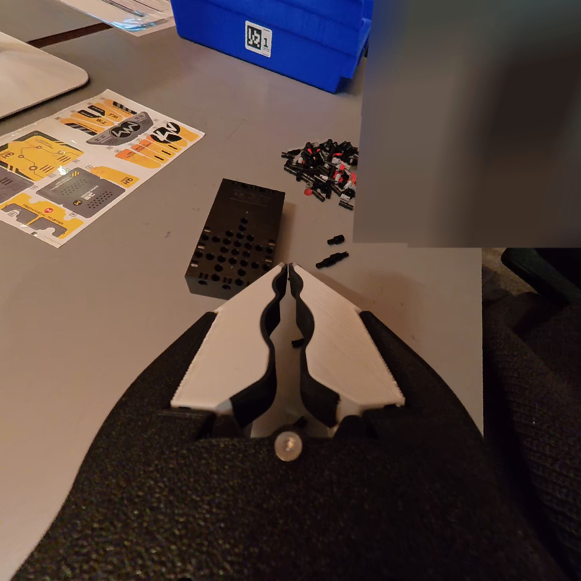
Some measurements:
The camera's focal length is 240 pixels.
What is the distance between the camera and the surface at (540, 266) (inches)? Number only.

14.9

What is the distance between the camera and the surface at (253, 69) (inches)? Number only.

14.9

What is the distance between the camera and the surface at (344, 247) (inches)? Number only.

9.2

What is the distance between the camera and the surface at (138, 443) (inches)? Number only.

2.2

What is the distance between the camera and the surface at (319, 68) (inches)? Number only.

14.4

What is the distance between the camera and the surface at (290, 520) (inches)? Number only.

1.6

